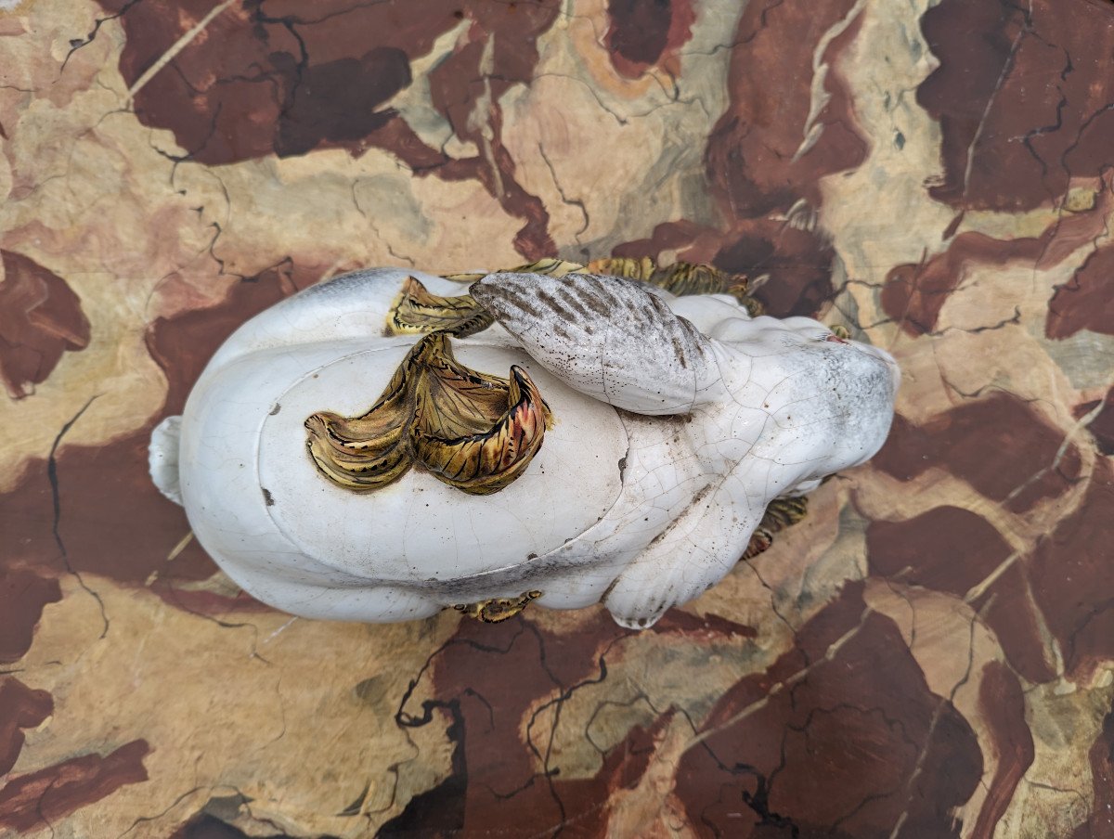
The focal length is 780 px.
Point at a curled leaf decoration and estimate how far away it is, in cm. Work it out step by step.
Location: (434, 426)
Edges: (307, 445), (548, 407)
Apparent size = √((548 - 307)² + (445 - 407)²) = 244 px
Actual size ≈ 9.6 cm
Distance from the camera = focal length × actual size / apparent size = 780 × 9.6 / 244 = 30.7 cm
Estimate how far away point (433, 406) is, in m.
0.309
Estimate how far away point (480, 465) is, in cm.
29.0
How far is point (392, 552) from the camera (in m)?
0.331
